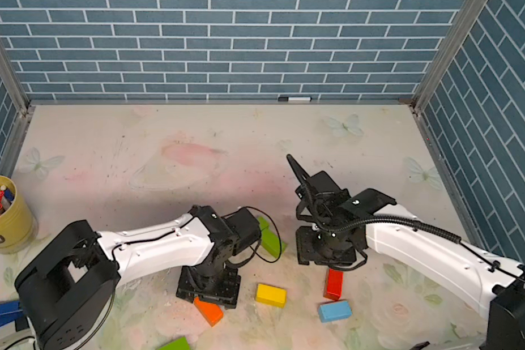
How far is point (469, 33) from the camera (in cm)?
105.4
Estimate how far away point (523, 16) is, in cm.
87.7
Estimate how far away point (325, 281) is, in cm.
89.4
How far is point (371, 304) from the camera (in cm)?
86.9
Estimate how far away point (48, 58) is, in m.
1.15
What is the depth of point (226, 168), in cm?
108.6
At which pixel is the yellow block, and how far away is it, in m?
(265, 294), 0.859 m
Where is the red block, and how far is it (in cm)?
(333, 286), 87.7 cm
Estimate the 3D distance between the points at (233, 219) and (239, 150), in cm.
41.8
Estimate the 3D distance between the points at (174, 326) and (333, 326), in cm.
32.0
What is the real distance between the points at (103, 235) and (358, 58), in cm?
91.2
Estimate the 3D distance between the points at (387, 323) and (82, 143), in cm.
85.0
